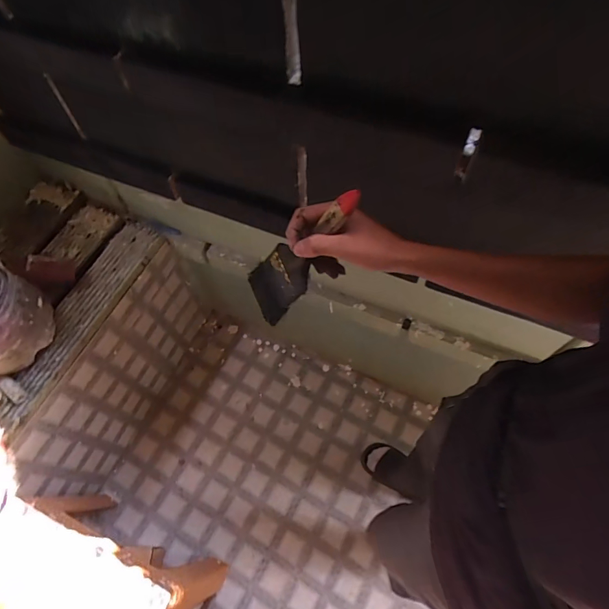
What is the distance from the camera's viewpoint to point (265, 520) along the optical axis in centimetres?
129.5

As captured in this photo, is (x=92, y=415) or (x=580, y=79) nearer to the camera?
(x=580, y=79)

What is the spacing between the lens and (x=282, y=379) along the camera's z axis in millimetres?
1517

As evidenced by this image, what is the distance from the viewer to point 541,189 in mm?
575

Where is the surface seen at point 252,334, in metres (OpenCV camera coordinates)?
(-0.210, 0.120, 1.603)

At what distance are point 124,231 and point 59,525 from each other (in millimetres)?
754

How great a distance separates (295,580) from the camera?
47.70 inches

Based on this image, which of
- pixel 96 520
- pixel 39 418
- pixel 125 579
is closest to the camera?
pixel 125 579

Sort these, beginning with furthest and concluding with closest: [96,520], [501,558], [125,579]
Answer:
[96,520] > [125,579] > [501,558]

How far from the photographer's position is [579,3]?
18.12 inches

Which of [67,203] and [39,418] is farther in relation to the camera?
[67,203]

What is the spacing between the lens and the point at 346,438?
1.412 meters

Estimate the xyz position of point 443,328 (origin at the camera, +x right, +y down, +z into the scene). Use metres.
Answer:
(0.354, 0.061, 1.022)

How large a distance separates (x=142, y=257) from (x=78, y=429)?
0.509 m

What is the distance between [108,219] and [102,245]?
0.270 ft

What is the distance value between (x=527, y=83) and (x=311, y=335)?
108.5cm

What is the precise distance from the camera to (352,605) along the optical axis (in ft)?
3.904

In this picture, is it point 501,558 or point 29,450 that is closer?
point 501,558

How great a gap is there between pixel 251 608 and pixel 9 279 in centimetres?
111.5

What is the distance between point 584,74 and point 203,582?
4.773ft

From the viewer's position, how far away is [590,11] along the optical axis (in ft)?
1.527

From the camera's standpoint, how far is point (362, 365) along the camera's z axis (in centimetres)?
148.7

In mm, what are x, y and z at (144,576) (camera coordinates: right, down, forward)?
(-349, 592, 878)
